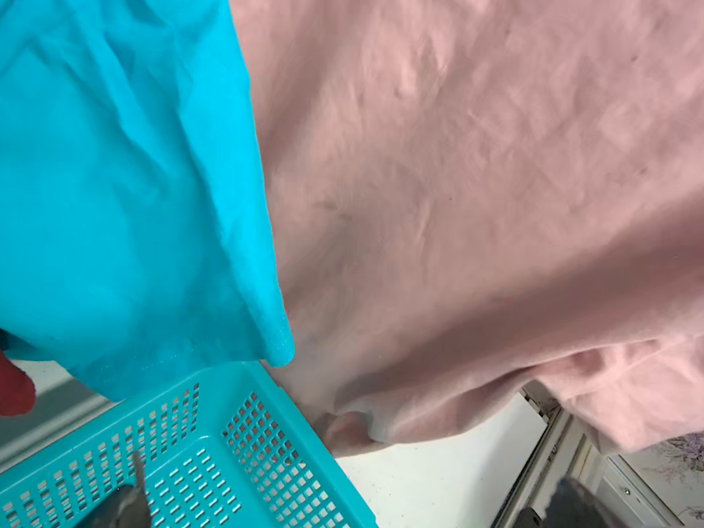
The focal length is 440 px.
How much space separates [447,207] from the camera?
0.865 feet

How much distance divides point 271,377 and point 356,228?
0.21 metres

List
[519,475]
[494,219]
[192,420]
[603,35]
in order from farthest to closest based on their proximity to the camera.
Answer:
[519,475] → [192,420] → [494,219] → [603,35]

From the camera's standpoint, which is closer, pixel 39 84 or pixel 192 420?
pixel 39 84

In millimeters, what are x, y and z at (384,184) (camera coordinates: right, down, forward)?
(20, -47, 276)

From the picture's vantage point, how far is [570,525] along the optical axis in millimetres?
88

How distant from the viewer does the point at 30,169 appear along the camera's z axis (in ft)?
0.49

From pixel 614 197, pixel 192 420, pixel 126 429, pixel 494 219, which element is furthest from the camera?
pixel 192 420

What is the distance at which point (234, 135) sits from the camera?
16.0 centimetres

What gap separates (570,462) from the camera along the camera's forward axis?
26.24 inches

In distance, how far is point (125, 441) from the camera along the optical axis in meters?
0.37

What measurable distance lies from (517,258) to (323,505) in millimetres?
279

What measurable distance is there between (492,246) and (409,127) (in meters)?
0.08

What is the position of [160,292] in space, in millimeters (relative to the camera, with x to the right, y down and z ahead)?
(-88, 12, 203)

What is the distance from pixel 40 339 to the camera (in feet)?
0.60

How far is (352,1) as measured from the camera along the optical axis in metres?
0.22

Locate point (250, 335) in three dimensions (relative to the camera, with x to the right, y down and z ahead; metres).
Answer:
(-0.046, 0.030, 0.200)

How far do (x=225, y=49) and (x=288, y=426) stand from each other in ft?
1.07

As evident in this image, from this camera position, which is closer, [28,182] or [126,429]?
[28,182]

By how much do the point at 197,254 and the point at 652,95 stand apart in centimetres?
20.0

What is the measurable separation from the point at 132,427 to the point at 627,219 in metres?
0.38

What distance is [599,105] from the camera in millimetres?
195

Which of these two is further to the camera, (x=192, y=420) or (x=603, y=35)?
(x=192, y=420)
